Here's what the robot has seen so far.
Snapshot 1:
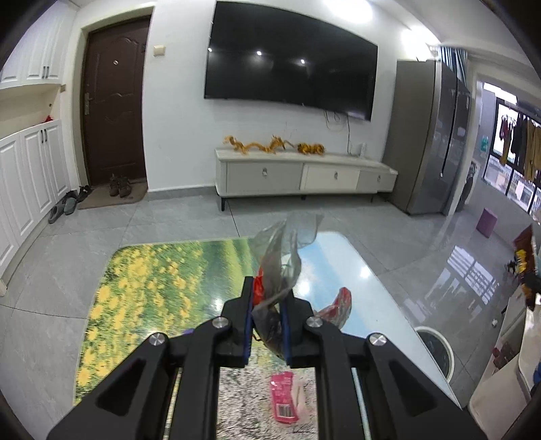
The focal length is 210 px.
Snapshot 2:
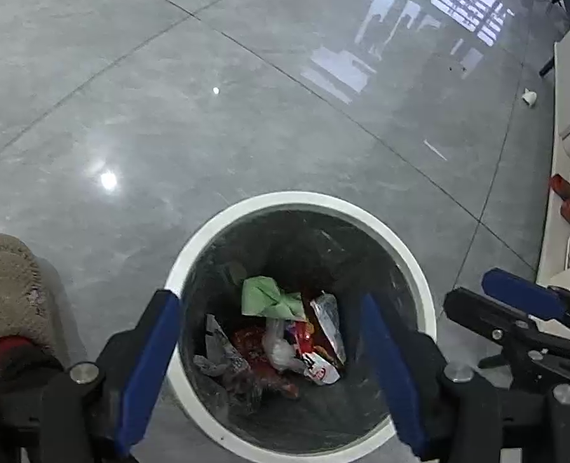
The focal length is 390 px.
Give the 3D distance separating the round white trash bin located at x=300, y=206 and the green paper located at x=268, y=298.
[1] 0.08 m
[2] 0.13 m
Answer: 2
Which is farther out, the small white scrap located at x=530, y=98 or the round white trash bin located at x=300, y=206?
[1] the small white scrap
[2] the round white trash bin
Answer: 1
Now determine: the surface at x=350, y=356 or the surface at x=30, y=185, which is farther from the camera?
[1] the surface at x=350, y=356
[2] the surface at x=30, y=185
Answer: 2
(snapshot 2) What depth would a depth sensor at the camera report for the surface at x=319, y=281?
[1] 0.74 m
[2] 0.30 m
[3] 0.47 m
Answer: 3
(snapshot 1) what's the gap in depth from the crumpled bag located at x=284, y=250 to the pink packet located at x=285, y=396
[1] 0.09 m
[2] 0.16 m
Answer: 1
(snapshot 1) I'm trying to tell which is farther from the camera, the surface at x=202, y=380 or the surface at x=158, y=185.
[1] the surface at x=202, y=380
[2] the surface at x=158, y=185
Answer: 2
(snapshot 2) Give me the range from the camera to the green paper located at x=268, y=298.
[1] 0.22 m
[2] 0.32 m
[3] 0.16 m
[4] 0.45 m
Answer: 4
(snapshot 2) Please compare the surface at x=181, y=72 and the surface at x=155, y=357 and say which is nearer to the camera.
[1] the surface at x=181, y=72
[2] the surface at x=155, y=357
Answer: 2
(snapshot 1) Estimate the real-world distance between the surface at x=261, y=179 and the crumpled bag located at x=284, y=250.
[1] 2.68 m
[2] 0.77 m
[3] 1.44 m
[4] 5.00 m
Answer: 3
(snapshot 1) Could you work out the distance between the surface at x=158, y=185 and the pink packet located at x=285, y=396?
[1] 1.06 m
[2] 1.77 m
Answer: 2
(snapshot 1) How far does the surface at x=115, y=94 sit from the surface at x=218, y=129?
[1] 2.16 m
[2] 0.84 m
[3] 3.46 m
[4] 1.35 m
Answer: 4
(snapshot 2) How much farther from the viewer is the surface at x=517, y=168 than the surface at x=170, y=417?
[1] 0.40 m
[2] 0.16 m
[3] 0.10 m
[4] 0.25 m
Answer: 1
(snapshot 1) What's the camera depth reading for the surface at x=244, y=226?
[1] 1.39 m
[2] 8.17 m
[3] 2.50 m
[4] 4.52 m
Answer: 1
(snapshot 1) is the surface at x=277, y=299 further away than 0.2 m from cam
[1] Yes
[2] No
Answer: 2
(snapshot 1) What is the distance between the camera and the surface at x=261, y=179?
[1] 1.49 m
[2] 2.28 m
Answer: 1
